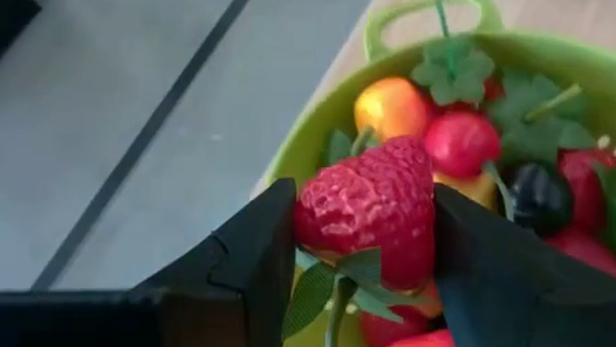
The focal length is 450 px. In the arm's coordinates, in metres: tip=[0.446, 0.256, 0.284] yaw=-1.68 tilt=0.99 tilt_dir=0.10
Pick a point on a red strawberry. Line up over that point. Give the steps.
Red strawberry: pixel (373, 205)
Spot straight below the gripper: (360, 199)
Error right in the image ≈ 0.006 m
Error up in the image ≈ -0.010 m
Image right, in the arm's axes = (cos(yaw), sin(yaw)) = (cos(-1.68), sin(-1.68)) = (-0.109, -0.994)
Image up, in the arm's axes = (-sin(yaw), cos(yaw)) = (0.994, -0.109)
Move = error right × image right + error up × image up = 0.006 × (-0.109, -0.994) + (-0.010) × (0.994, -0.109) = (-0.011, -0.005) m
Goal = tip + move = (0.446, 0.256) + (-0.011, -0.005) = (0.435, 0.251) m
Length of the move = √((-0.011)² + (-0.005)²) = 0.012 m
Lined up to begin with (within 0.02 m)? 0.012 < 0.02, so yes
